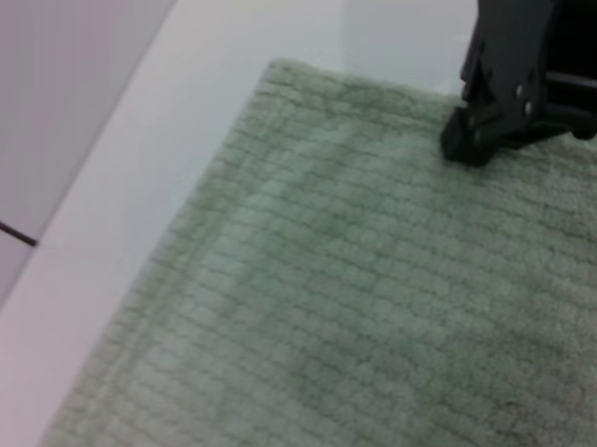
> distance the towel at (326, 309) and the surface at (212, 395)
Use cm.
About 6.4 cm, straight-line.
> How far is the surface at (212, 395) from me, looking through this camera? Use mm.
Close to 270 mm.
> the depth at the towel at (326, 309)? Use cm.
26.7 cm or so.
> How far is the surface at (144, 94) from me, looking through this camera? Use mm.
Looks like 375 mm.
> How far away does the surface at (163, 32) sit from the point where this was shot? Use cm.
It's roughly 39.3 cm from the lens.
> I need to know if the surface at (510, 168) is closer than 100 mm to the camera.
no
